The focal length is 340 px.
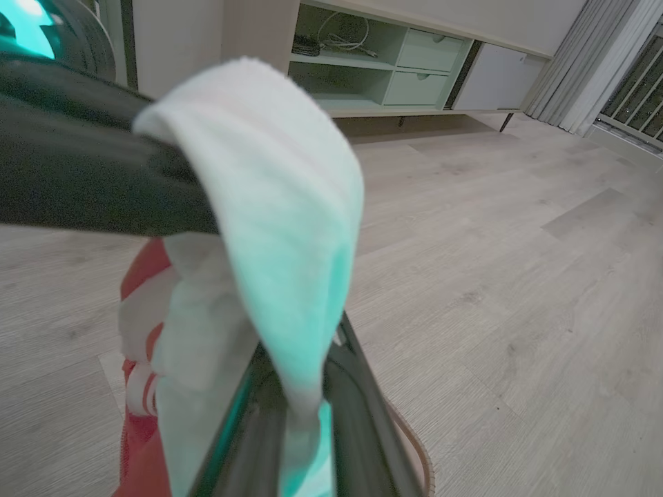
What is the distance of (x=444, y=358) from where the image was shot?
30.75 inches

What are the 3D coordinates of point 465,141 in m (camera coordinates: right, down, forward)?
(0.810, -0.650, 2.153)

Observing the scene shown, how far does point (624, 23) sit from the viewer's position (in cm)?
266.5

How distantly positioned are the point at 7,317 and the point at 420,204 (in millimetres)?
1224

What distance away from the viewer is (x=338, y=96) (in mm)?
1472

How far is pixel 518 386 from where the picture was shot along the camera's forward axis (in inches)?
30.73

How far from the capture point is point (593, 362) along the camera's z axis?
3.013ft

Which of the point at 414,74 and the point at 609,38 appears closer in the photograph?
the point at 414,74

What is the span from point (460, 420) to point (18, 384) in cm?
76.4

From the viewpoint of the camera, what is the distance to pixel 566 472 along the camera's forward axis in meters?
0.653

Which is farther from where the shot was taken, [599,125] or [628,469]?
[599,125]

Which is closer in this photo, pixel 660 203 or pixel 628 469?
pixel 628 469

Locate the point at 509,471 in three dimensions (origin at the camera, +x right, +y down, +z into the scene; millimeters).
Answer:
(312, 393, 623)

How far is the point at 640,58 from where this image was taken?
2978mm

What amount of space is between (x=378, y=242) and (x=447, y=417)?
521 mm

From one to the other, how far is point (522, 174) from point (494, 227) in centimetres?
79.9

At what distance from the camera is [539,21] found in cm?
234.4
